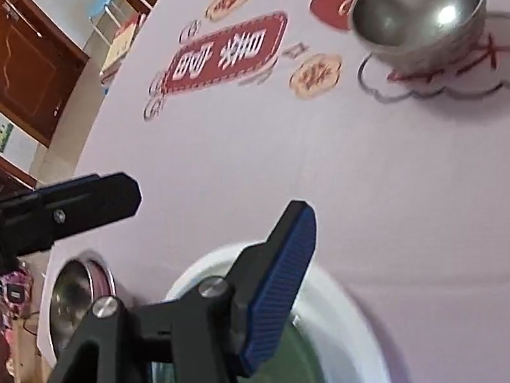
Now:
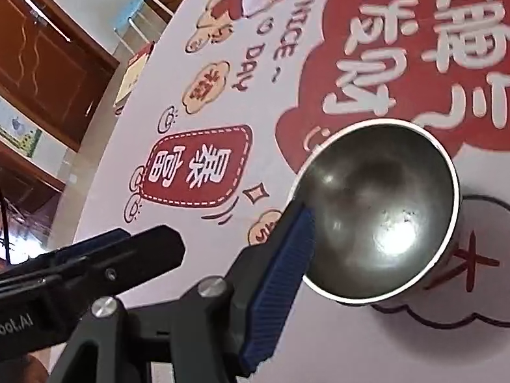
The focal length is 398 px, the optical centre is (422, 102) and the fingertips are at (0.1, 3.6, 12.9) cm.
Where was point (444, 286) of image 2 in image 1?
[473, 70]
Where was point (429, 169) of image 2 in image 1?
out of view
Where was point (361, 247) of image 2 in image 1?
[411, 32]
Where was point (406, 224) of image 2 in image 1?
[448, 7]
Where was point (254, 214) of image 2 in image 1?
[296, 65]
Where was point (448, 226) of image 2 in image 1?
out of view
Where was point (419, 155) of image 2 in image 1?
out of view
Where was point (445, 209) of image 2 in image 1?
out of view
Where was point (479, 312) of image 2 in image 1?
[504, 79]
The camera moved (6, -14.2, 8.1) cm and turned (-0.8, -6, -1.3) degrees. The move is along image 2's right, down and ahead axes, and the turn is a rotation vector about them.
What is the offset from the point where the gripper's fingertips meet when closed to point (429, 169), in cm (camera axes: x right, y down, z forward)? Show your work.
Same point in image 1: out of view, so can't triangulate
Depth: about 21.8 cm
Right of the camera = (x - centre x) * depth / focal length = (429 - 422) * 21.8 / 398 = 0.4 cm
Down from the camera = (y - centre y) * depth / focal length = (169 - 102) * 21.8 / 398 = 3.7 cm
Offset = (right, down, depth) - fingertips = (0.4, 3.7, 21.8) - (0.1, 3.6, 12.9) = (0.3, 0.1, 8.9) cm
Would the fingertips close on that exact spot? no
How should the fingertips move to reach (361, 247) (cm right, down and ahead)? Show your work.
Same point in image 1: (411, 32)
Lens distortion: small
With the camera's turn undone = (411, 32) rotated by (0.8, 6, 1.3) degrees = (454, 26)
Parallax in y = 26 - 247 = -221 px
Pixels from centre = 26 - 102 = -76 px
Depth = (focal length * move down - pixels from centre * move ahead) / parallax = (398 * (-14.2) - (-76) * 8.1) / (-221) = (-5651.6 - (-615.6)) / (-221) = -5036 / (-221) = 22.8 cm
Right of the camera: about -3.7 cm
Down from the camera: about 8.8 cm
Offset = (right, down, depth) - fingertips = (-3.7, 8.8, 22.8) - (0.1, 3.6, 12.9) = (-3.8, 5.2, 9.9) cm
Would the fingertips close on that exact spot? no
